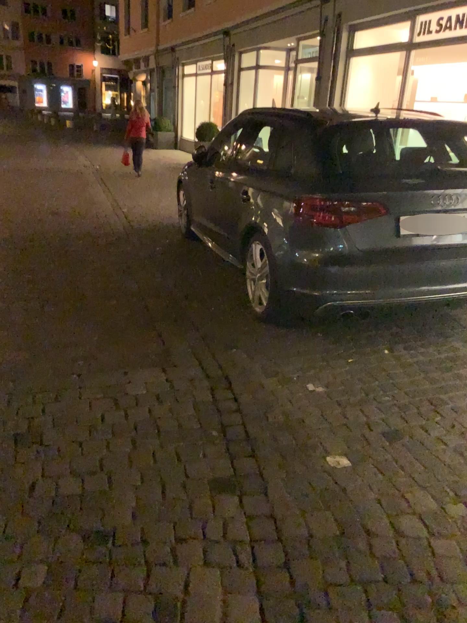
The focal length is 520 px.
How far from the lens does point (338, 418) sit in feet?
8.09

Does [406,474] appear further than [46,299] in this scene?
No

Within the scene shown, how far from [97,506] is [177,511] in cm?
29

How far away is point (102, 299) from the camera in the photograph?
151 inches

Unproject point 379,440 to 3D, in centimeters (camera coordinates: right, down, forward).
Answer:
(66, 61, 231)

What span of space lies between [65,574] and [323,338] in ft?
7.07

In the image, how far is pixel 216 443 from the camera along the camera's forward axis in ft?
7.45

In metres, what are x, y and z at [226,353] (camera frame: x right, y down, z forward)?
(-0.04, 0.29, 3.10)

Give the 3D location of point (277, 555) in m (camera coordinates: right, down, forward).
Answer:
(0.15, 0.82, 1.70)

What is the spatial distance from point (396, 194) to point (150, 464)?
1951mm

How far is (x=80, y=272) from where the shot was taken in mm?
4422

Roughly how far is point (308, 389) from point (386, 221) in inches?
41.4

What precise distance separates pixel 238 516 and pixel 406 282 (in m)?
1.73

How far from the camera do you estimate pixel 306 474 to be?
6.82 feet

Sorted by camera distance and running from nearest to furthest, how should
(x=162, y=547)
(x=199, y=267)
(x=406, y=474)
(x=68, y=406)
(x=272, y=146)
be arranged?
(x=162, y=547)
(x=406, y=474)
(x=68, y=406)
(x=272, y=146)
(x=199, y=267)

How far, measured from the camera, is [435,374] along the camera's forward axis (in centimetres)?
288

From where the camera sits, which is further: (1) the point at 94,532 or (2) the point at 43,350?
(2) the point at 43,350

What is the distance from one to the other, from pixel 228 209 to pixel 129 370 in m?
1.81

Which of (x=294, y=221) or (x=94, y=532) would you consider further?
(x=294, y=221)

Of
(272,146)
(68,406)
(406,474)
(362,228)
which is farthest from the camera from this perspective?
(272,146)

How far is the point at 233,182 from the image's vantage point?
394 centimetres

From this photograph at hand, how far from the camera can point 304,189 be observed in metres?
3.05

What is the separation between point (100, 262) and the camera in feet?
15.6
